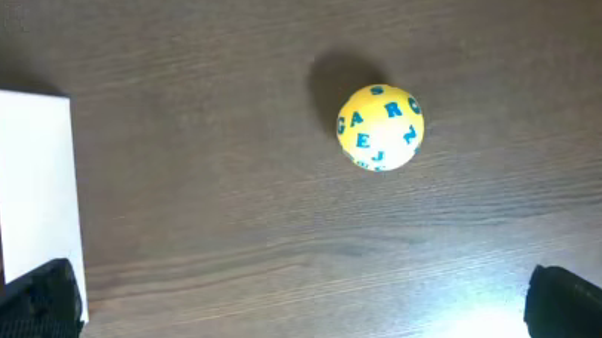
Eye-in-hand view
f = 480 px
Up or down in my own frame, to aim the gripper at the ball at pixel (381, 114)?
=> down
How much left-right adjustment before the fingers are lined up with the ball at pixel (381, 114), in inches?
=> right 2.0 inches
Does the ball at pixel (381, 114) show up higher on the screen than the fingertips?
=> yes
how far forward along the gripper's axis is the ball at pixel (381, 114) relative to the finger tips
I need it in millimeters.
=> 242 millimeters
